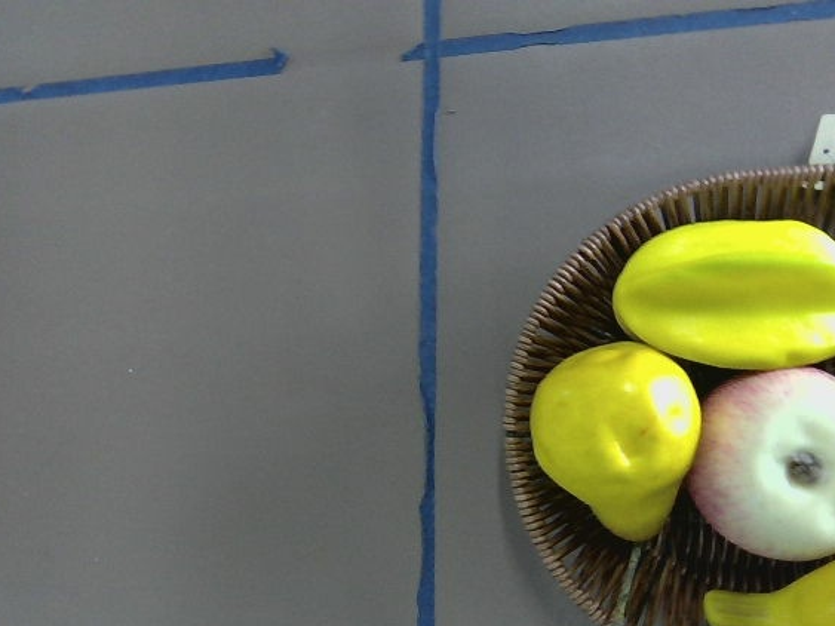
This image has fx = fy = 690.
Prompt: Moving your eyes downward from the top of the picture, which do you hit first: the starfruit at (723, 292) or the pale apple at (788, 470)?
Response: The starfruit

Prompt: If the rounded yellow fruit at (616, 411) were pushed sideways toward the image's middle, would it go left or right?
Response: Left

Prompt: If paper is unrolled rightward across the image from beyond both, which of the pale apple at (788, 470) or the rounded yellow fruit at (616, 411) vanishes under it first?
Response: The rounded yellow fruit

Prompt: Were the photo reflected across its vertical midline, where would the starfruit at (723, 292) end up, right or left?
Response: Left

